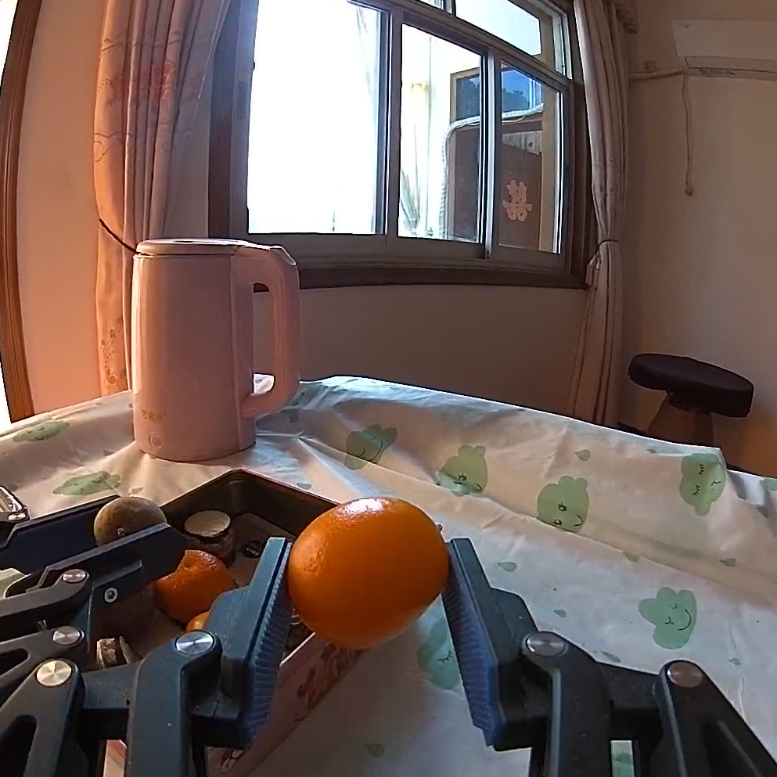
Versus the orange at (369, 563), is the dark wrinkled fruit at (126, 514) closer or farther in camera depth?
farther
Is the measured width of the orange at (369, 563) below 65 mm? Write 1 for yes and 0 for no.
1
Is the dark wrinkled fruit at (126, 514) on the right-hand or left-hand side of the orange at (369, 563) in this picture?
left
